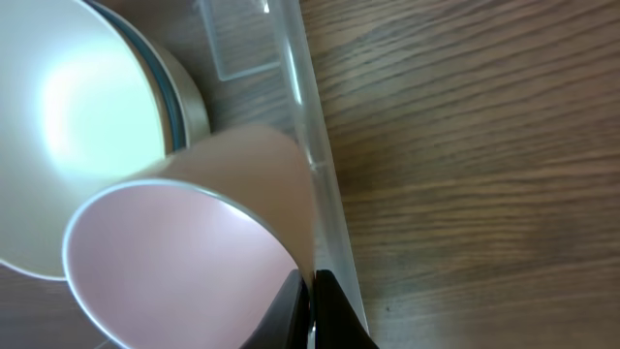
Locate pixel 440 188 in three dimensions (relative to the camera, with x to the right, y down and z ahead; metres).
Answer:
(0.099, 0.011, 0.234)

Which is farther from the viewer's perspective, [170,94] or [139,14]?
[139,14]

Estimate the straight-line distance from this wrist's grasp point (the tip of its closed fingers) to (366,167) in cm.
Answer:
15.8

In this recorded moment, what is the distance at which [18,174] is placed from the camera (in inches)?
8.72

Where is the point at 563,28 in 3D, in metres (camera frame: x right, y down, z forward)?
(0.166, -0.094, 0.202)

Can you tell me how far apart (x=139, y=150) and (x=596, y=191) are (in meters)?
0.33

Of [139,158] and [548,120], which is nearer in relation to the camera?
[548,120]

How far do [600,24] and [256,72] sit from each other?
22.9 cm

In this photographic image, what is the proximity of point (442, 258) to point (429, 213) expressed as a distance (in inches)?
1.48

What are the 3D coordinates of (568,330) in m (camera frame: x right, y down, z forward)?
(0.198, 0.119, 0.237)

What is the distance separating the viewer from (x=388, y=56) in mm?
224

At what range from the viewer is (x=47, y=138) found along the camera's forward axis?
0.24 m

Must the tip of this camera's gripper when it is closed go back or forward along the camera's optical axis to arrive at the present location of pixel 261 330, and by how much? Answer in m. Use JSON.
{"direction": "back", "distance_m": 0.034}

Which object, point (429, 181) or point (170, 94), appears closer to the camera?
point (170, 94)

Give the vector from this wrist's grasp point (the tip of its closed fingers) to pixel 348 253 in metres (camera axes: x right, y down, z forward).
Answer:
(0.034, 0.031, 0.162)

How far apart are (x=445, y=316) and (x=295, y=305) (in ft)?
0.76

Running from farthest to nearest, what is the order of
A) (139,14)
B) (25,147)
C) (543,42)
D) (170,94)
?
(139,14)
(25,147)
(543,42)
(170,94)

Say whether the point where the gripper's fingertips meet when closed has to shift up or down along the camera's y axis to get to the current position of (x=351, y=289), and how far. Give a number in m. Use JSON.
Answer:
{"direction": "down", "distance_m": 0.062}

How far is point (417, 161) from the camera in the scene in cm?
23.4

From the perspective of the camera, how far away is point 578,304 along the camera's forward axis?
232 millimetres

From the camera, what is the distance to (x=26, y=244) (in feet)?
0.68

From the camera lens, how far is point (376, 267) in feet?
0.84

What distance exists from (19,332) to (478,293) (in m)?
0.47

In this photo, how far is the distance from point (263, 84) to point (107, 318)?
7.21 inches

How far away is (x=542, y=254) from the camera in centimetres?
23.0

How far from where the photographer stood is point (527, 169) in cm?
22.1

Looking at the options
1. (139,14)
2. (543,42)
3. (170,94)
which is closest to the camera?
(170,94)
